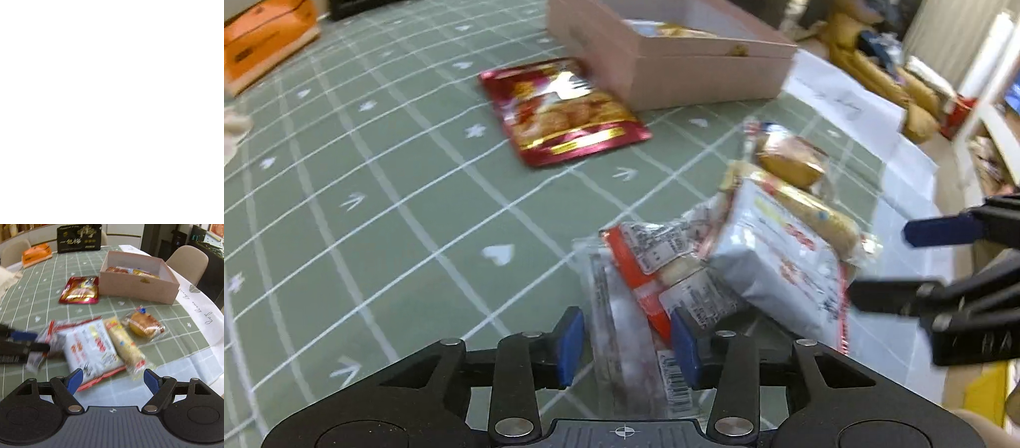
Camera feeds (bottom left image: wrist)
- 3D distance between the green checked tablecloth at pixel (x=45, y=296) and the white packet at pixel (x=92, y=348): 8.8 inches.
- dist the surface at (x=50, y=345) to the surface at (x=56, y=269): 14.0 inches.
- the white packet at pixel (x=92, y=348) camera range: 7.5 inches.
